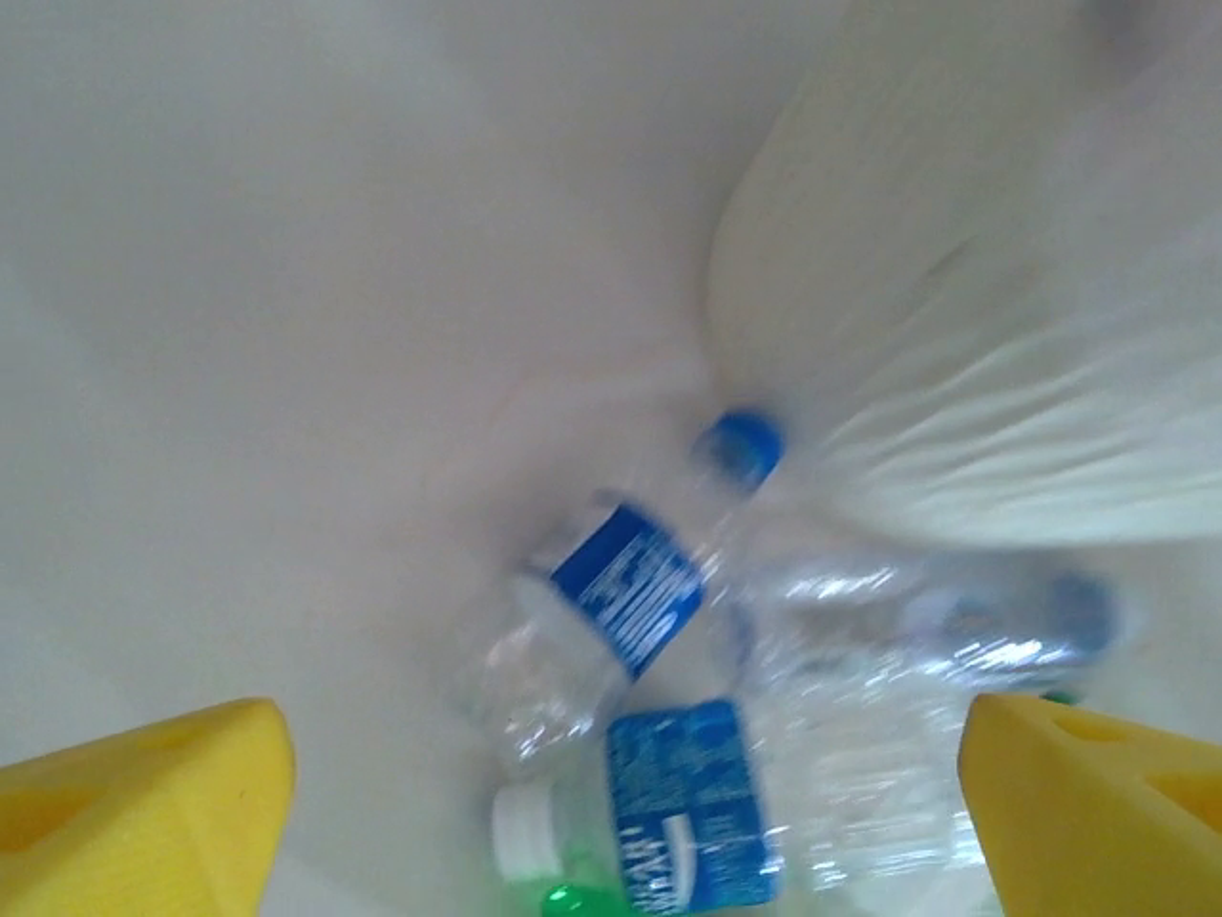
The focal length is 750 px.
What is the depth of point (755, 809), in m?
0.23
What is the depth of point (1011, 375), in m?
0.19
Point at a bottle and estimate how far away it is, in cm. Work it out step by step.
Position in the image: (613, 583)
Edges: (560, 529), (680, 629)
Apparent span = sqrt((680 - 560)^2 + (629 - 529)^2) = 156 px
True span ≈ 5.3 cm
Depth = focal length * true span / apparent span = 750 * 5.3 / 156 = 25.5 cm
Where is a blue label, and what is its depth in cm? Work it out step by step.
Position in the image: (697, 854)
Edges: (615, 824), (756, 799)
Apparent span = sqrt((756 - 615)^2 + (824 - 799)^2) = 143 px
True span ≈ 4.3 cm
Depth = focal length * true span / apparent span = 750 * 4.3 / 143 = 22.6 cm
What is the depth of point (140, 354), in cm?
27.5
